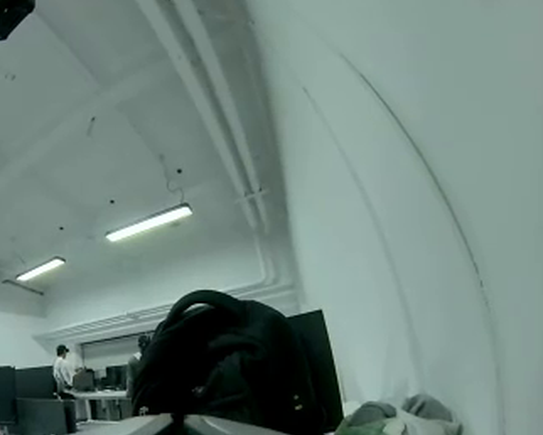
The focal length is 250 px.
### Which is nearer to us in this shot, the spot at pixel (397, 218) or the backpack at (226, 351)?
the backpack at (226, 351)

